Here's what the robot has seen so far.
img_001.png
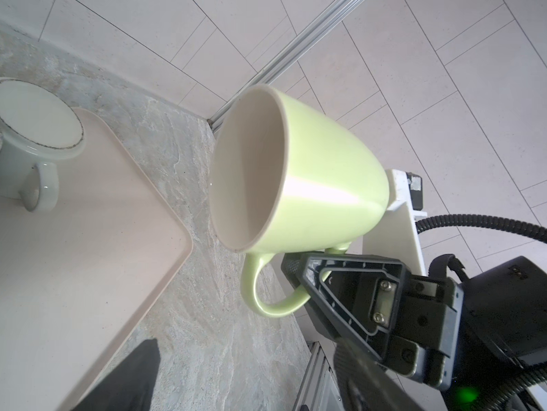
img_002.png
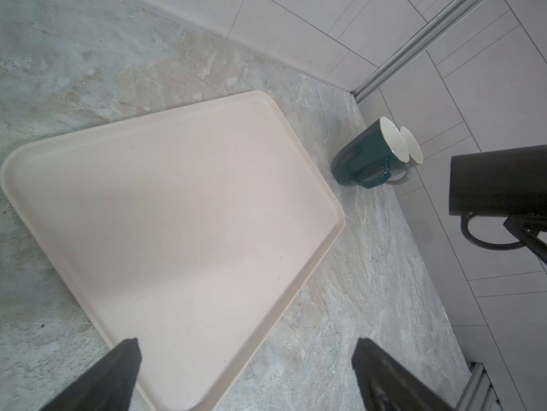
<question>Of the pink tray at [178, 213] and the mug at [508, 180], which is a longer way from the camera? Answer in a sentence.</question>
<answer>The mug is further.</answer>
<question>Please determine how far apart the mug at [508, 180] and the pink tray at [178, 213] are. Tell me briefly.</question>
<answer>About 0.376 meters, straight-line.</answer>
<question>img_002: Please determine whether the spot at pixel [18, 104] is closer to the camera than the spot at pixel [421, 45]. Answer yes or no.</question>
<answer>Yes.</answer>
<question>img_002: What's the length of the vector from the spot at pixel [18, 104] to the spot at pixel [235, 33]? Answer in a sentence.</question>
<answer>My estimate is 0.389 meters.</answer>
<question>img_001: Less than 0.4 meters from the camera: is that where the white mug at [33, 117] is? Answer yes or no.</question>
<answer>Yes.</answer>
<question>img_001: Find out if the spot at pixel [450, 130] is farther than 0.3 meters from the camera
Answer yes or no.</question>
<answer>Yes.</answer>
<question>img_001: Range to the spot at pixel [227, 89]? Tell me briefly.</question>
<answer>Approximately 0.691 meters.</answer>
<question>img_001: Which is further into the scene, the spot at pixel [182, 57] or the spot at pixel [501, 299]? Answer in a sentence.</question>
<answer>The spot at pixel [182, 57] sits farther back.</answer>
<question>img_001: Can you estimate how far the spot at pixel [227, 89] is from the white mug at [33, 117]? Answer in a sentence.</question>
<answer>It's about 0.560 meters.</answer>
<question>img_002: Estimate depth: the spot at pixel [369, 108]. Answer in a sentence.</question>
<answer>The depth is 0.763 meters.</answer>
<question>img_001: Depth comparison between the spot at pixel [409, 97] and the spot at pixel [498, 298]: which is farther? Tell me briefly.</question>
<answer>Probably the spot at pixel [409, 97].</answer>
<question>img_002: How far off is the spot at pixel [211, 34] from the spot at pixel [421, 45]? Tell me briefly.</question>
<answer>0.542 meters or so.</answer>
